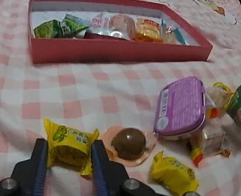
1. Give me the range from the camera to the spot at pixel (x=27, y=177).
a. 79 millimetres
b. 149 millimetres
a. 79 millimetres
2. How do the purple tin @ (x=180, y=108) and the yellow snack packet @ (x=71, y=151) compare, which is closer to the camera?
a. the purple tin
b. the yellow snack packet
b. the yellow snack packet
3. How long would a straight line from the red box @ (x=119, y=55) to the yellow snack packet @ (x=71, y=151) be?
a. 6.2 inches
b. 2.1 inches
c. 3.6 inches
a. 6.2 inches
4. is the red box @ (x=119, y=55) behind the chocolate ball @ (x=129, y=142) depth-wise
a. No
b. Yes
b. Yes
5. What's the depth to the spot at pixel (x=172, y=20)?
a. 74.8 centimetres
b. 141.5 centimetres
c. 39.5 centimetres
c. 39.5 centimetres
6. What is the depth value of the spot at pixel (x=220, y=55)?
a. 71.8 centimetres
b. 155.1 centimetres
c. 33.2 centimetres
c. 33.2 centimetres
